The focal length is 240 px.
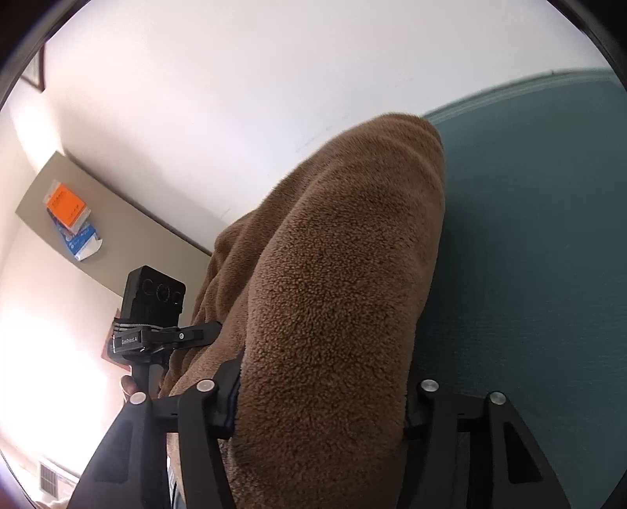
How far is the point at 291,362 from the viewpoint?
0.068 meters

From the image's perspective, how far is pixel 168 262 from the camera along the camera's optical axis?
3.227ft

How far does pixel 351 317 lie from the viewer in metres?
0.073

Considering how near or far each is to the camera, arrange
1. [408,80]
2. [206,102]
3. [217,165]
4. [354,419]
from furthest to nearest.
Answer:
1. [217,165]
2. [206,102]
3. [408,80]
4. [354,419]

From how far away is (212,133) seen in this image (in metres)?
0.502

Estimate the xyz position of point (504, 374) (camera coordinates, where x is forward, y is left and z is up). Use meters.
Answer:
(0.109, -0.120, -0.064)

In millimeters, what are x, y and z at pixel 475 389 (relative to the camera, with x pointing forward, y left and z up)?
(119, -105, -76)

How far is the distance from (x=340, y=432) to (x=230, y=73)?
557 mm

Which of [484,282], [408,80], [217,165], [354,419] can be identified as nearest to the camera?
[354,419]

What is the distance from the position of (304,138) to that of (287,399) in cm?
51.3

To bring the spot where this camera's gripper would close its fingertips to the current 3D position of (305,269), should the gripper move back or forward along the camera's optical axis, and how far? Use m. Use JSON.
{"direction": "back", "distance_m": 0.049}

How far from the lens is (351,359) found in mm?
68

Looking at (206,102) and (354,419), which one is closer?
(354,419)

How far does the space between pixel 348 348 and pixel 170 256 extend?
115.3 cm

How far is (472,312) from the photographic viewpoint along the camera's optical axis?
150 millimetres

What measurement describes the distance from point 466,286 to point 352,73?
369 mm

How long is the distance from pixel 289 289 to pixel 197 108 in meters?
0.611

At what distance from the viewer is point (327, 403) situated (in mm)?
62

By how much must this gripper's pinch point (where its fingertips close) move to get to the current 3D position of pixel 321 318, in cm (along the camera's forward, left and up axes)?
(-5.6, -0.1, 2.2)

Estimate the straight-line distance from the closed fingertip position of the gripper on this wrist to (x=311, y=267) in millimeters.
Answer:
62

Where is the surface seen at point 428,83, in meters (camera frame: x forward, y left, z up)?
(0.261, -0.177, 0.297)

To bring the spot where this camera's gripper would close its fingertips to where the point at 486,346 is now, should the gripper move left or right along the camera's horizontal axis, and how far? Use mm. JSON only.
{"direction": "right", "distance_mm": 114}

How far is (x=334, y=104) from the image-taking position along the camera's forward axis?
366 millimetres

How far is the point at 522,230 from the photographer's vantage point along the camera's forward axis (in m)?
0.139

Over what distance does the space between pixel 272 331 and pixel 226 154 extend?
61.9cm

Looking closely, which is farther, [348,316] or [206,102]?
[206,102]
